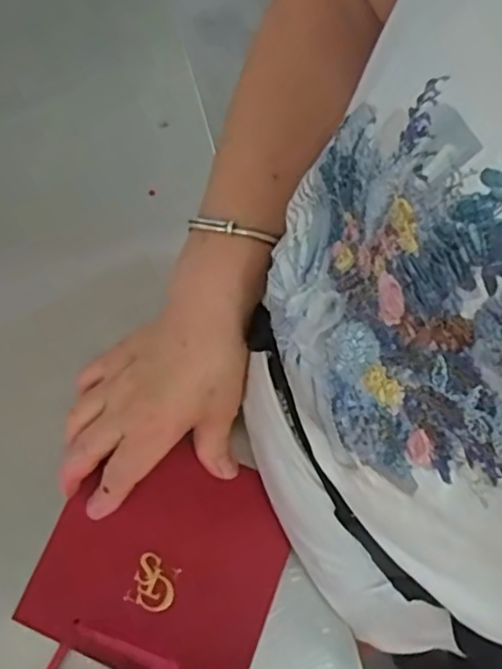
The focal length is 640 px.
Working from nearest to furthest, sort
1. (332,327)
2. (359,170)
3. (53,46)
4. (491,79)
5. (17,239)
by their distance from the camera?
(491,79) < (359,170) < (332,327) < (17,239) < (53,46)

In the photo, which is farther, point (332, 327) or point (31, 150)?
point (31, 150)

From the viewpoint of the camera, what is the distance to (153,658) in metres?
0.365

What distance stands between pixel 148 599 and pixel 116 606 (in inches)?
0.76

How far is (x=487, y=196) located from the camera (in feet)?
0.663

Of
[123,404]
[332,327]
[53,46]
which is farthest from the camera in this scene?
[53,46]

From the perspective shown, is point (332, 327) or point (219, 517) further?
point (219, 517)

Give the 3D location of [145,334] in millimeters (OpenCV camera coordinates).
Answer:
(-65, 0, 384)

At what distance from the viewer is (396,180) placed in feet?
0.743

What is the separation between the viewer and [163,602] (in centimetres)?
38.0

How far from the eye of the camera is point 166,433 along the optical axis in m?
0.363

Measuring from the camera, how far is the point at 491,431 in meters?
0.221

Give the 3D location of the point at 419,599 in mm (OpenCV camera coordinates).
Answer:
(82, 132, 330)

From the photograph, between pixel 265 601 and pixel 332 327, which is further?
pixel 265 601

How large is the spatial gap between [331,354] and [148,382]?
125 millimetres

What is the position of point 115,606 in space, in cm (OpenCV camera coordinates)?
(-8.3, 16.4, 37.6)

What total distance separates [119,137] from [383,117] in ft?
1.199

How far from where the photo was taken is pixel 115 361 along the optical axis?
1.284 ft

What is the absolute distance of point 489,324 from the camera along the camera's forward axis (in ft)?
0.683

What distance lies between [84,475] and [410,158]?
0.269 meters

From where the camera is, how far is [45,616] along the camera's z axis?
0.368 metres

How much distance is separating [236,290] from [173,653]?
0.701ft

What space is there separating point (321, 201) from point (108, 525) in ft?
0.780
